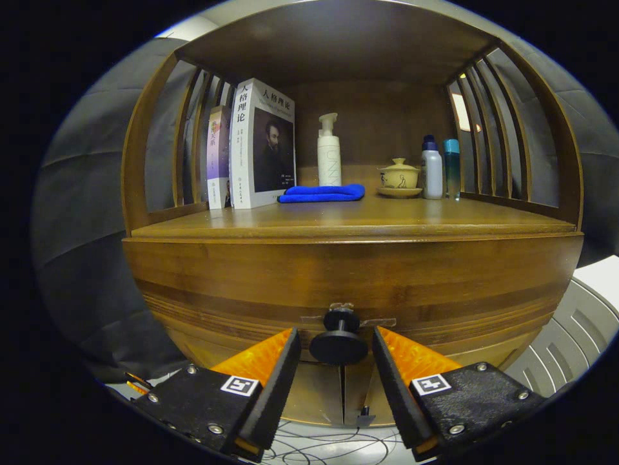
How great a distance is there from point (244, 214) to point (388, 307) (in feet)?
0.620

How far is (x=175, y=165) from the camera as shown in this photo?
10.96 inches

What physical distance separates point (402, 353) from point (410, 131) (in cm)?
51.5

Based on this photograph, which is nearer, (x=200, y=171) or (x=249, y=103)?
(x=249, y=103)

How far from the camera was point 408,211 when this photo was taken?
7.53 inches

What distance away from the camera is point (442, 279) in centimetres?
12.2

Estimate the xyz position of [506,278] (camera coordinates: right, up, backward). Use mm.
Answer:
(156, -41, -109)

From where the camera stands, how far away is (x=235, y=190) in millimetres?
312

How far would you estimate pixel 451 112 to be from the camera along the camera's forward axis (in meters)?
0.349

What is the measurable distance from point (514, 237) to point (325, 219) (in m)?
0.159

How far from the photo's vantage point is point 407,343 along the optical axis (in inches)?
3.77

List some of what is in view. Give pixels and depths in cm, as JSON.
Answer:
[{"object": "folded blue cloth", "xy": [322, 193], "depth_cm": 34.0}, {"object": "drawer", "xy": [354, 284], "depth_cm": 13.6}, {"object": "wooden cabinet", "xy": [174, 304], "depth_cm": 18.6}, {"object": "saucer", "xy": [400, 194], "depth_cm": 33.6}, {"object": "white pump bottle", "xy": [329, 152], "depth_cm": 36.6}]

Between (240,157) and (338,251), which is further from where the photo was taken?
(240,157)

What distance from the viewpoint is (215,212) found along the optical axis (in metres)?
0.297

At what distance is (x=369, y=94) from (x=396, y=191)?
322 millimetres

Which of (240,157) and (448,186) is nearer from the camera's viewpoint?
(240,157)

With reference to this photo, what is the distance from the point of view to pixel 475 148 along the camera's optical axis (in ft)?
0.958

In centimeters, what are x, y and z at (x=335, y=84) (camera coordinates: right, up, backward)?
(5.0, 43.9, -41.0)
